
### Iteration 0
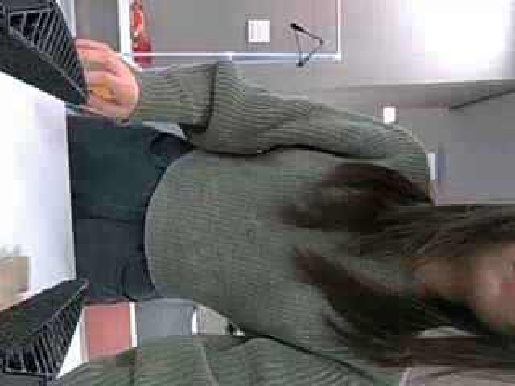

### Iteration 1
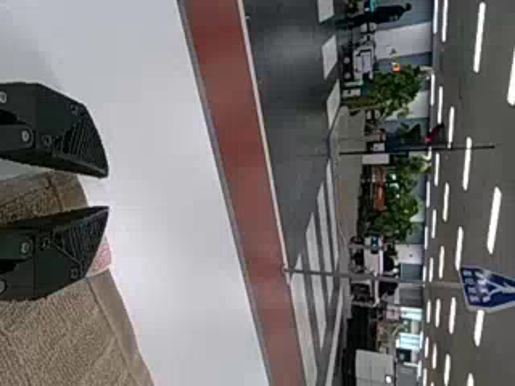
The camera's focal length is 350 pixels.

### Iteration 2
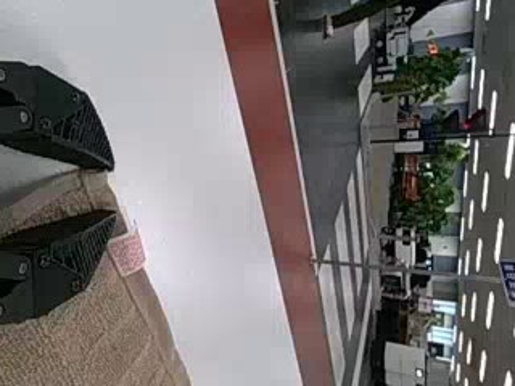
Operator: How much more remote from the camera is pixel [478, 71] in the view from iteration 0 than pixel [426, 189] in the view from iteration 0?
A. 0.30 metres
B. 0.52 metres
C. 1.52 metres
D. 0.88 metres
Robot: C
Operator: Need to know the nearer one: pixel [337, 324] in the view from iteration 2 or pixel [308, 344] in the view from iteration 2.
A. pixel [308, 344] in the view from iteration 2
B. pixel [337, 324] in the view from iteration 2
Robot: A
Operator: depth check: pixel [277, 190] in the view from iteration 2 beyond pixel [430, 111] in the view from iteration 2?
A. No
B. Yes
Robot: A
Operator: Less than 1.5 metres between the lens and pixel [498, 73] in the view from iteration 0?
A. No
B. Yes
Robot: A
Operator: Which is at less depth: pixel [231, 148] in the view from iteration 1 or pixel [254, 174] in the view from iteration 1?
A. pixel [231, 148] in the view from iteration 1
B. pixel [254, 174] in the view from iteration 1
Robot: A
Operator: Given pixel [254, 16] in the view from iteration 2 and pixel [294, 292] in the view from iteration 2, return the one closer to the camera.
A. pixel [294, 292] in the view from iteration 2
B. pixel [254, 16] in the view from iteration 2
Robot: B
